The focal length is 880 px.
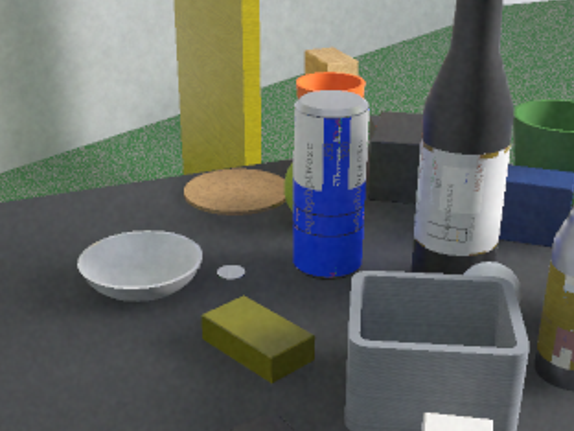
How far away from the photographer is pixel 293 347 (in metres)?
0.55

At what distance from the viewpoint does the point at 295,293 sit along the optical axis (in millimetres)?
646

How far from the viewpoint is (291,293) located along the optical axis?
2.120ft

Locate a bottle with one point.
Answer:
[466,133]

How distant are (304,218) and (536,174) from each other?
0.20 metres

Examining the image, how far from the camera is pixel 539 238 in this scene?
71.4 centimetres

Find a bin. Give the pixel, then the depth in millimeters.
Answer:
(433,371), 478 millimeters

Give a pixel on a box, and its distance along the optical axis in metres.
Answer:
[536, 205], 0.704 metres

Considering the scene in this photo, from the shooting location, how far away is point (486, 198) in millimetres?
599

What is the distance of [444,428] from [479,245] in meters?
0.19

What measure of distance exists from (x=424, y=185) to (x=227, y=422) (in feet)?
0.72

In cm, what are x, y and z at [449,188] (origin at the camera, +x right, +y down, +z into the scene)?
(11.0, -1.8, 59.7)

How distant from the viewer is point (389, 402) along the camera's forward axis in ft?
1.61

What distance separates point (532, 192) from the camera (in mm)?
700

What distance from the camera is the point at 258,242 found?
0.72 m

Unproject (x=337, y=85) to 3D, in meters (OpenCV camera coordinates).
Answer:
(0.049, -0.126, 0.864)

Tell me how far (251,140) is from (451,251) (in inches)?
67.84
